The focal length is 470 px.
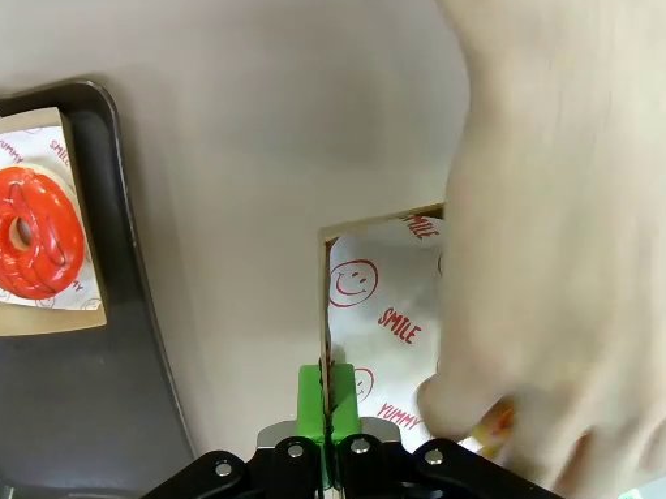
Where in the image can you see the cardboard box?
(378,218)

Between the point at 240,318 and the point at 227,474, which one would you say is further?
the point at 240,318

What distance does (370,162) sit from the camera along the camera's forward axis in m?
0.31

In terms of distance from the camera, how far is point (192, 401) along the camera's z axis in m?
0.35

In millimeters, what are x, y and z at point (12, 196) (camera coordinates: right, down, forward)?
(-205, -34, 253)

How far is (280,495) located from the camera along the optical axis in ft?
0.28

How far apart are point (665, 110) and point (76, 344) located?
0.38 metres

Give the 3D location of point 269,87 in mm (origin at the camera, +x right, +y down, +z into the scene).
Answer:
(-41, -103, 288)

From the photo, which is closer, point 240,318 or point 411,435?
point 411,435

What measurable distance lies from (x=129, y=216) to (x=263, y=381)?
0.16 meters

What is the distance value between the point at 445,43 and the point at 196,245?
0.22 m

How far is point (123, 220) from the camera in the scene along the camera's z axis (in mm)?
301

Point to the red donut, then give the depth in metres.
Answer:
(24,231), 0.266 metres

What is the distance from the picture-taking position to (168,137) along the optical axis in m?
0.29

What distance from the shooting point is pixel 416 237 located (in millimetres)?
150

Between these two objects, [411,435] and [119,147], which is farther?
[119,147]

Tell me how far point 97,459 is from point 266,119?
331 mm

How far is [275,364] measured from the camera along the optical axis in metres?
0.35

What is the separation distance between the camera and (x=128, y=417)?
34.9cm
